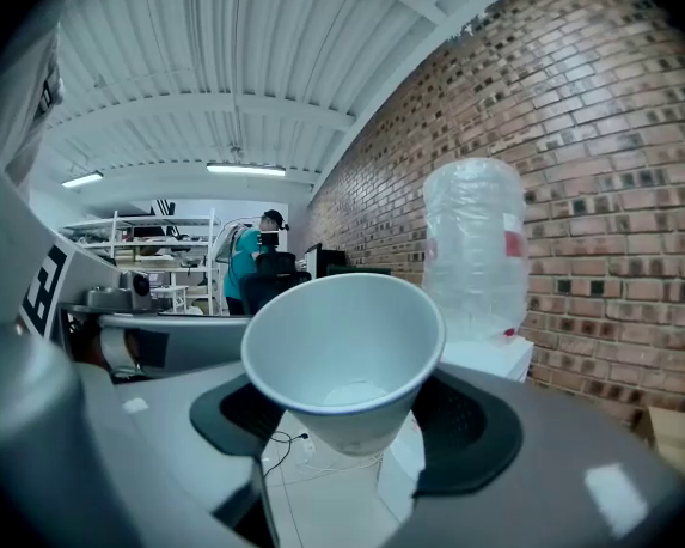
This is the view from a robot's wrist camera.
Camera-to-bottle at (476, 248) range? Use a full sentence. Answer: From where the picture was taken, the bottle at (476, 248) is about 31.6 centimetres away.
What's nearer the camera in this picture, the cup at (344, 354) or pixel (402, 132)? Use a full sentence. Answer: From the camera's viewpoint, the closer of the cup at (344, 354) and pixel (402, 132) is the cup at (344, 354).
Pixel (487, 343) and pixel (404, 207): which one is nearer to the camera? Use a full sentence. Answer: Between pixel (487, 343) and pixel (404, 207), the one that comes first in depth is pixel (487, 343).
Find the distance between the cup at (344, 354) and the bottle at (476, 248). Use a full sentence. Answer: In the real scene, the cup at (344, 354) and the bottle at (476, 248) are separated by 36.5 centimetres, point to point.
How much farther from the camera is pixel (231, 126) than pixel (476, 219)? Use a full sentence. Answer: Behind pixel (476, 219), at a greater camera distance, sits pixel (231, 126), by 142.2 centimetres.
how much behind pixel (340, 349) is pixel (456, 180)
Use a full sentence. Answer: With pixel (340, 349) set to zero depth, pixel (456, 180) sits at 24.3 centimetres.
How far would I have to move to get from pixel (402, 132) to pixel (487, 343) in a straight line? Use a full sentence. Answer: The direct distance between pixel (402, 132) and pixel (487, 343) works out to 127.0 centimetres.
